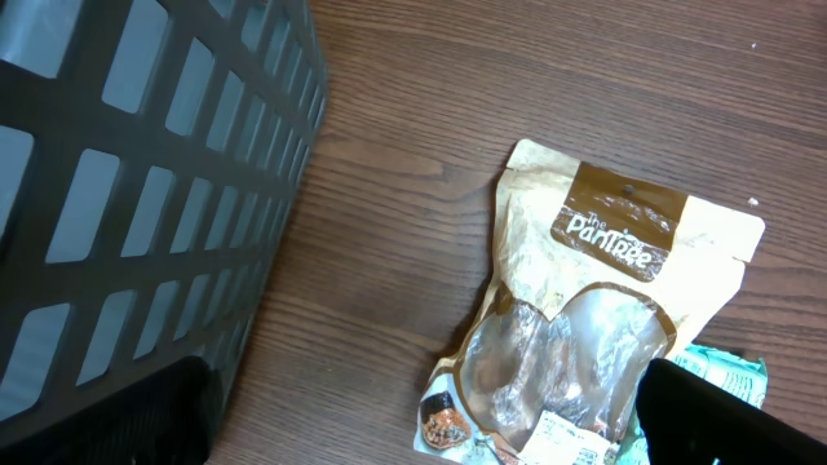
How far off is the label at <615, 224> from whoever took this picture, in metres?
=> 0.261 metres
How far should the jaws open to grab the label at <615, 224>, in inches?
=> 2.8 inches
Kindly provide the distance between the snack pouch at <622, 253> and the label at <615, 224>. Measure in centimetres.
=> 1.9 centimetres
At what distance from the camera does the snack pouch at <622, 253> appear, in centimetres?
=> 25.9 centimetres
